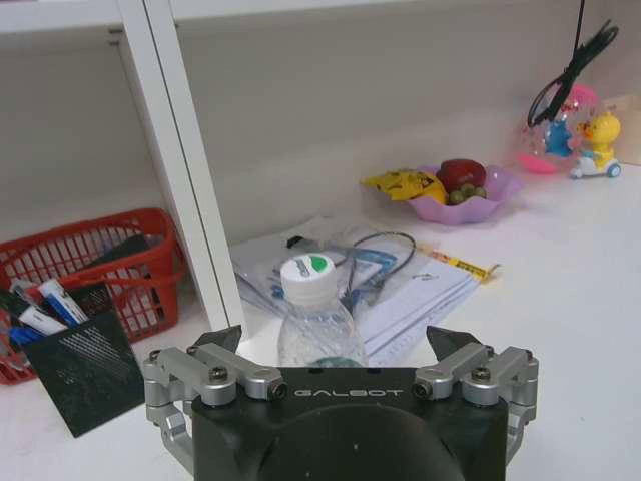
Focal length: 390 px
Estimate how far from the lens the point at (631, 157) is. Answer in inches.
about 32.0 in
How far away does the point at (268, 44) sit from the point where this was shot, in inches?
about 22.8 in
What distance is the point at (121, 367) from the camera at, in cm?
about 36.2 cm
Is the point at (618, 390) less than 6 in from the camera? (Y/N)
N
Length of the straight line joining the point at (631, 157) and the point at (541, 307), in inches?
about 23.6 in
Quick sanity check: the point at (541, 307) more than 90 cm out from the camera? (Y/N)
N
